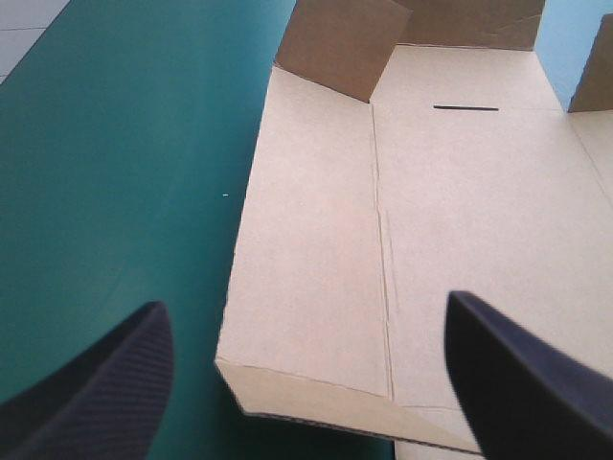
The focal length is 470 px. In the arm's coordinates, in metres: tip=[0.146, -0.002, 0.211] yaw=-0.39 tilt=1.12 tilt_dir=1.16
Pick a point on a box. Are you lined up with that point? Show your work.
Box: pixel (424, 168)
Spot straight below the gripper: below the image
Error right in the image ≈ 0.105 m
Error up in the image ≈ 0.224 m
Image right, in the arm's axes = (cos(yaw), sin(yaw)) = (cos(-0.39), sin(-0.39)) = (0.925, -0.380)
Image up, in the arm's axes = (-sin(yaw), cos(yaw)) = (0.380, 0.925)
Move = error right × image right + error up × image up = 0.105 × (0.925, -0.380) + 0.224 × (0.380, 0.925) = (0.182, 0.167) m
Goal = tip + move = (0.146, -0.002) + (0.182, 0.167) = (0.328, 0.165) m
Distance to move = √(0.182² + 0.167²) = 0.247 m
Lined up (within 0.02 m)? 0.247 ≥ 0.02, so no
